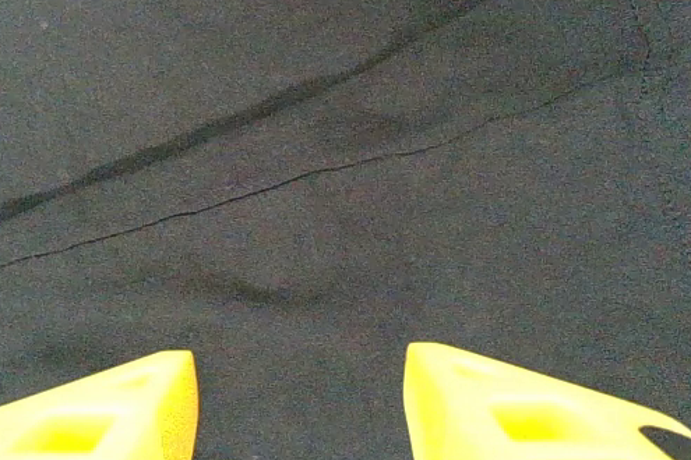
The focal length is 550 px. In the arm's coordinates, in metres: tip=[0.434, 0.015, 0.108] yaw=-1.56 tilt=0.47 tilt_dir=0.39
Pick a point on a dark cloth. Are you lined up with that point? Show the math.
Dark cloth: at (284, 106)
Spot straight below the gripper: (349, 270)
Offset right in the picture ≈ -0.020 m
Offset up in the picture ≈ 0.055 m
Picture right, in the arm's axes = (cos(yaw), sin(yaw)) = (cos(-1.56), sin(-1.56)) = (0.011, -1.000)
Picture up, in the arm's axes = (-sin(yaw), cos(yaw)) = (1.000, 0.011)
Move = offset right × picture right + offset up × picture up = -0.020 × (0.011, -1.000) + 0.055 × (1.000, 0.011) = (0.055, 0.021) m
New position = tip + move = (0.434, 0.015) + (0.055, 0.021) = (0.489, 0.036) m
Length of the move = √(0.055² + 0.021²) = 0.059 m
Lined up (within 0.02 m)? 0.059 ≥ 0.02, so no
